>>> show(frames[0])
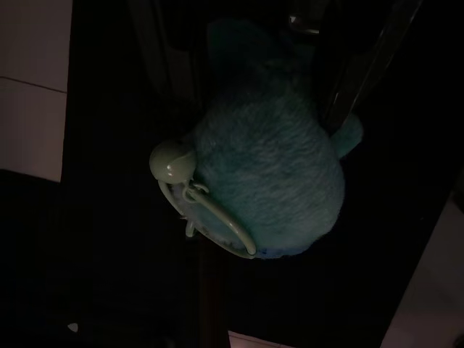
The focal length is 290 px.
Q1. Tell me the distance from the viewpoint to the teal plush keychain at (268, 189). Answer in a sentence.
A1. Measured from the camera, the teal plush keychain at (268, 189) is 87 mm away.

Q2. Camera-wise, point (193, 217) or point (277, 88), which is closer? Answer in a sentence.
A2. From the camera's viewpoint, the closer of point (193, 217) and point (277, 88) is point (277, 88).

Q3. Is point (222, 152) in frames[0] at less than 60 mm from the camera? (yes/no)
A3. No.

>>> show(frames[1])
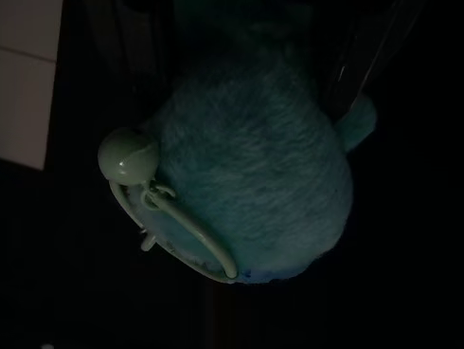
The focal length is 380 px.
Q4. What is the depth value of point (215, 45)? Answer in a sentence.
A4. The z-distance from the camera to point (215, 45) is 85 mm.

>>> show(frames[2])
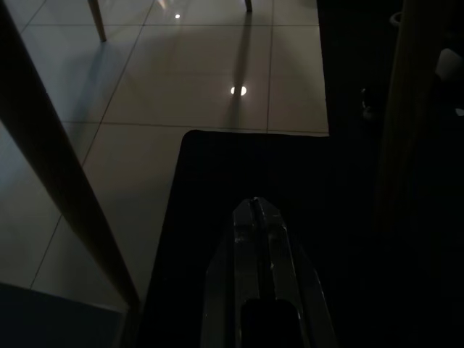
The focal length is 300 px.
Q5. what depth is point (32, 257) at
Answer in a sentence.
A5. The distance from the camera to point (32, 257) is 805 mm.

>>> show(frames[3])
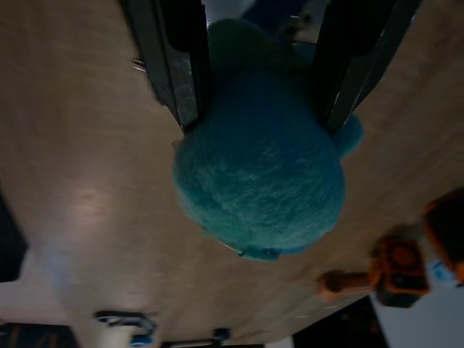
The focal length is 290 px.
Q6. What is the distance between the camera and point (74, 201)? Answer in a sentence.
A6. Point (74, 201) has a depth from the camera of 313 mm.

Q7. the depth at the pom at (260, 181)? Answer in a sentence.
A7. The pom at (260, 181) has a depth from the camera of 78 mm.

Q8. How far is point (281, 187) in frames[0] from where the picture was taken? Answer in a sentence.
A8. Relative to the camera, point (281, 187) in frames[0] sits at a depth of 87 mm.

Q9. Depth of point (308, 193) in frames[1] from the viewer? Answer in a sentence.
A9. The distance between the camera and point (308, 193) in frames[1] comes out to 91 mm.

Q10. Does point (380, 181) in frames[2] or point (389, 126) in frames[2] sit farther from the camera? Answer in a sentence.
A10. From the camera's viewpoint, the farther of point (380, 181) in frames[2] and point (389, 126) in frames[2] is point (380, 181) in frames[2].

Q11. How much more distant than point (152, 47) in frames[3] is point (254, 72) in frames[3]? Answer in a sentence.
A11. The camera's distance to point (254, 72) in frames[3] is greater than its distance to point (152, 47) in frames[3] by 24 mm.

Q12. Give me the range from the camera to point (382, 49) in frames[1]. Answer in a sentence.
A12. Point (382, 49) in frames[1] is at a depth of 74 mm.

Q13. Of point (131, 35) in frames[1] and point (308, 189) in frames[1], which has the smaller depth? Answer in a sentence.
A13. Comparing point (131, 35) in frames[1] and point (308, 189) in frames[1], the smaller distance from the camera belongs to point (131, 35) in frames[1].

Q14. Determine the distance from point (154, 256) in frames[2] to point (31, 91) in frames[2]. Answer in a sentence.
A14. The distance separating point (154, 256) in frames[2] and point (31, 91) in frames[2] is roughly 580 mm.

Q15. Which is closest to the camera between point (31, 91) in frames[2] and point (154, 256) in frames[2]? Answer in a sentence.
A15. Between point (31, 91) in frames[2] and point (154, 256) in frames[2], the lens is nearest to point (31, 91) in frames[2].

